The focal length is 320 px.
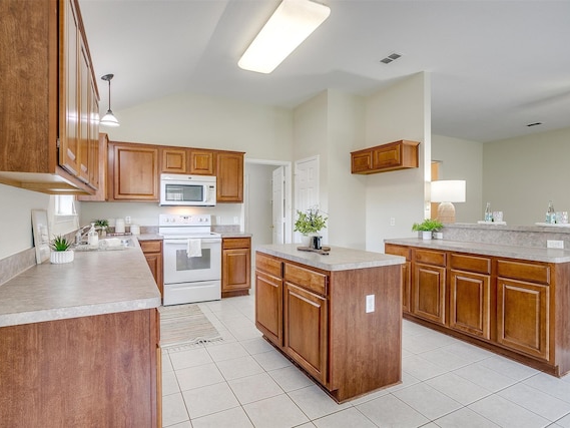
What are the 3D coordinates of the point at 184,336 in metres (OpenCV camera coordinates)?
(-1.00, 1.21, 3.14)

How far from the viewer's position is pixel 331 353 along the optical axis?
2.06 meters

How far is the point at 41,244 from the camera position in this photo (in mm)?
2040

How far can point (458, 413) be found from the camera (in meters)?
2.01

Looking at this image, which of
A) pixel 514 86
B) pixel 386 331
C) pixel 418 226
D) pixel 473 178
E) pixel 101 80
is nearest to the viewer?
pixel 386 331

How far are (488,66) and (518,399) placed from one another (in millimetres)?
3572

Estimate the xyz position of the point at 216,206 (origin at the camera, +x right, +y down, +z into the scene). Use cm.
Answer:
(-110, -11, 509)

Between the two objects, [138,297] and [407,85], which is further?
[407,85]

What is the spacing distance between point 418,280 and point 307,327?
67.9 inches

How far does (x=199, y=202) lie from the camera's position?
4.54 m

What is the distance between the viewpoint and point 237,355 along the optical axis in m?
2.78

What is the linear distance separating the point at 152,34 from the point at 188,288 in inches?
117

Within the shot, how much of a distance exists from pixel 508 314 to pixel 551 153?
565cm

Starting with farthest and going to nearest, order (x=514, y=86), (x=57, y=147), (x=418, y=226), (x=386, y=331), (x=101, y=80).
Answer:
(x=514, y=86) → (x=418, y=226) → (x=101, y=80) → (x=386, y=331) → (x=57, y=147)

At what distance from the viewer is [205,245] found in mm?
4325

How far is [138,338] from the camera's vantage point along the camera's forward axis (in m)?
1.22

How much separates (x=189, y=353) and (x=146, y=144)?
2812 mm

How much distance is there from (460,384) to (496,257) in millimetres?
1103

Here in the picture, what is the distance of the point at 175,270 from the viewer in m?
4.14

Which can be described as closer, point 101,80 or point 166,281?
point 101,80

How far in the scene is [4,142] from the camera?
1.01m

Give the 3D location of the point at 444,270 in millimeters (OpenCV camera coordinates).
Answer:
(1565, 553, 3210)

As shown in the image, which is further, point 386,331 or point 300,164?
point 300,164
